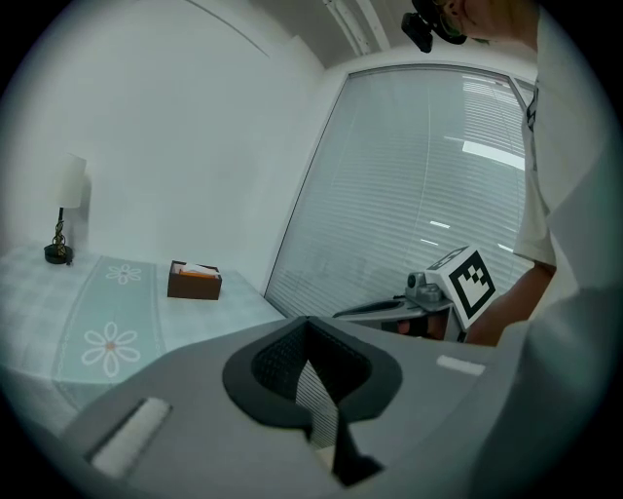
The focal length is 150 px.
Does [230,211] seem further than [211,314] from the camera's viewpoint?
Yes

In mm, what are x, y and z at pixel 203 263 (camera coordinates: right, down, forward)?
(-611, 87, 719)

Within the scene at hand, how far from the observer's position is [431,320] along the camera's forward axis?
0.420ft

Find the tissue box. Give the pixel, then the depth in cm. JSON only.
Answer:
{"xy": [194, 282], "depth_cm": 44.3}

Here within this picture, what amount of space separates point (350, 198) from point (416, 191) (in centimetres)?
26.1

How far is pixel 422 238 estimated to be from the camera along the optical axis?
17.12 inches

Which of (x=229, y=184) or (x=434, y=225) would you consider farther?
(x=229, y=184)

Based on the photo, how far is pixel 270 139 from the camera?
0.797 meters

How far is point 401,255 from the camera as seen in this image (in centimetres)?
46.7

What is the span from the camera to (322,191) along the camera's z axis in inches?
26.80

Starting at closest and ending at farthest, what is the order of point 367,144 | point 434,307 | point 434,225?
point 434,307 < point 434,225 < point 367,144

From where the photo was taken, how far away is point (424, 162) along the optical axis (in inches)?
17.64

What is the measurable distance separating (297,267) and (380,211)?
0.435m

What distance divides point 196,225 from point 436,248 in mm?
1041

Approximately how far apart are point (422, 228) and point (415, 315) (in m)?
0.438

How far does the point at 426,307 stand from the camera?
0.417 feet

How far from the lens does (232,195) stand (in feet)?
2.445

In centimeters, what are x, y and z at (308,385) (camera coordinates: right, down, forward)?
(-1.4, 46.7, 39.2)
